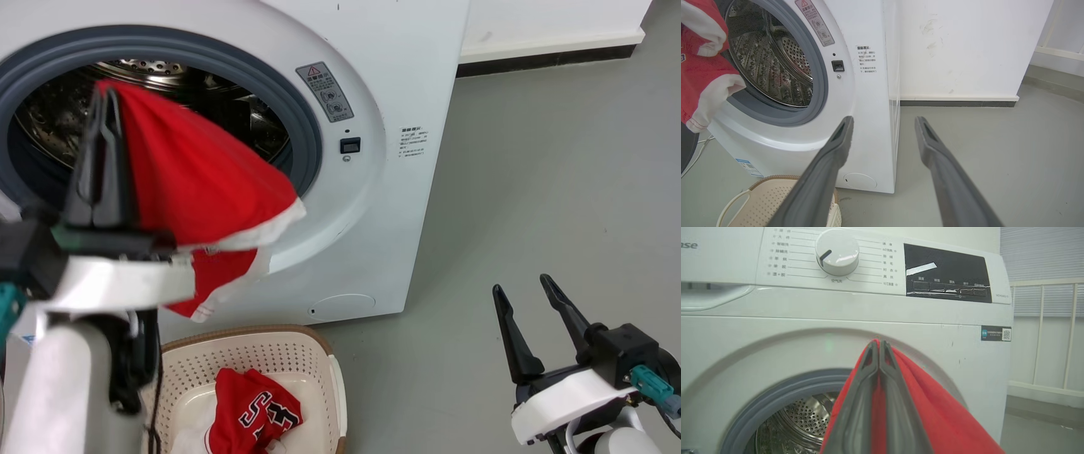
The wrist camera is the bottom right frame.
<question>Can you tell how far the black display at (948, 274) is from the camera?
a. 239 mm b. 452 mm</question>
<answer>a.</answer>
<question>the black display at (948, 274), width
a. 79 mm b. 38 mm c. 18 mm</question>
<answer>a.</answer>
